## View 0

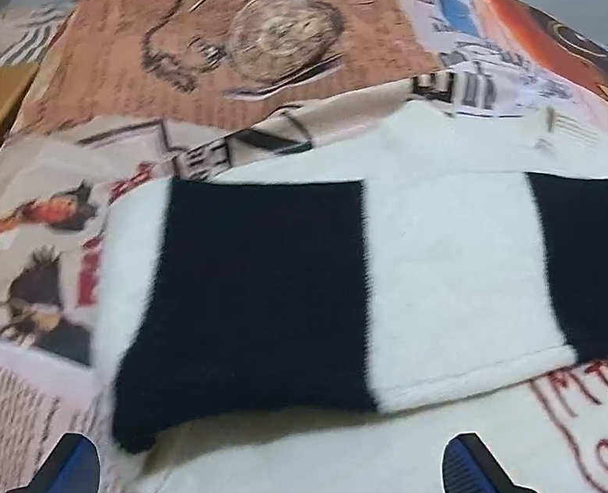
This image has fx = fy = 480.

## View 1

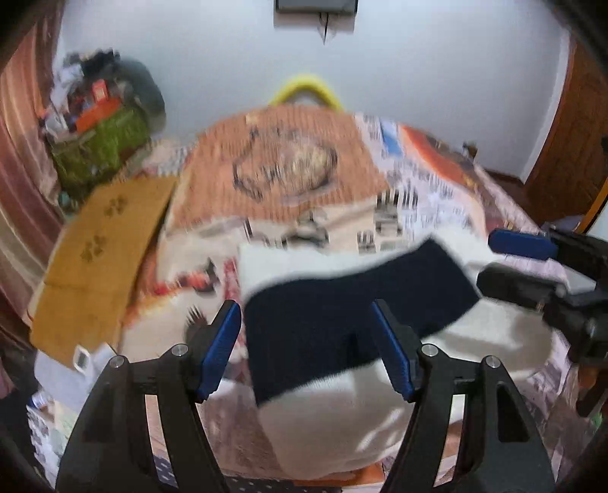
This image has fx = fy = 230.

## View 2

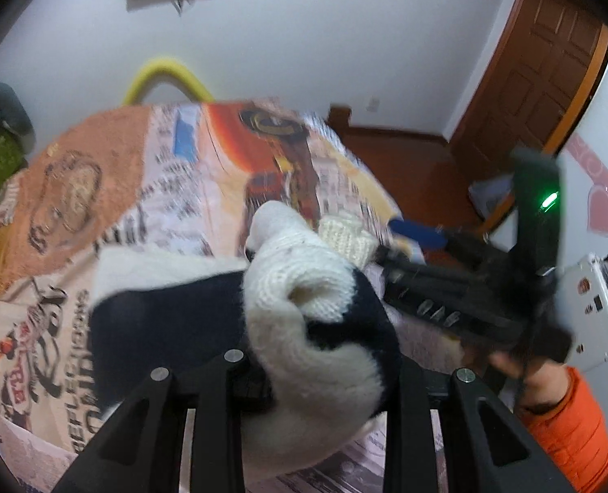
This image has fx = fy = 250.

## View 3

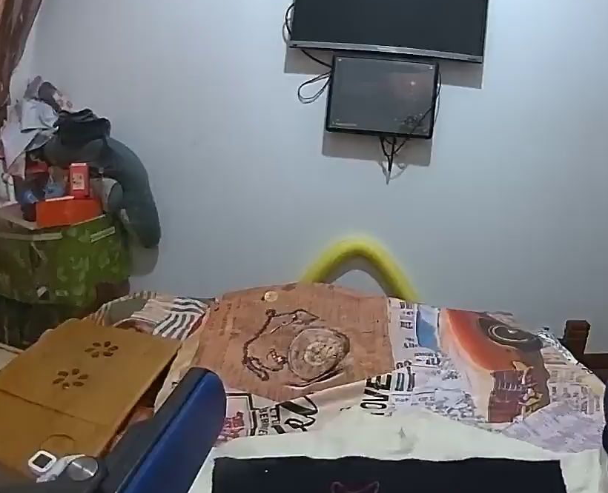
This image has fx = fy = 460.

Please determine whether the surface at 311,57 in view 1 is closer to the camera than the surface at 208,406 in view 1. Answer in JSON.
{"value": false}
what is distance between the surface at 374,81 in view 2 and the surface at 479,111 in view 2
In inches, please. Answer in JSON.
{"value_in": 36.7}
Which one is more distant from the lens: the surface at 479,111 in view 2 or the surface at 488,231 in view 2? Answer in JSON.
{"value": "surface at 479,111 in view 2"}
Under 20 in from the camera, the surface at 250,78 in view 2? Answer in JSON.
{"value": false}
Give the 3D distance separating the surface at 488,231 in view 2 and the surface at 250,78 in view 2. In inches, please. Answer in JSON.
{"value_in": 58.8}
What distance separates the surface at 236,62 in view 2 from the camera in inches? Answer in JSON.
{"value_in": 37.3}
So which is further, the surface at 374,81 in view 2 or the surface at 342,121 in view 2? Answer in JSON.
{"value": "surface at 374,81 in view 2"}
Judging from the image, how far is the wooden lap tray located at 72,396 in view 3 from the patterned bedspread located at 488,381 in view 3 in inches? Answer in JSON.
{"value_in": 29.3}
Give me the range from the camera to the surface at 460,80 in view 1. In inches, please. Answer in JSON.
{"value_in": 37.3}
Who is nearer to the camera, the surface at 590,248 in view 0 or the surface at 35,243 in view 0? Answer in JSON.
{"value": "surface at 590,248 in view 0"}
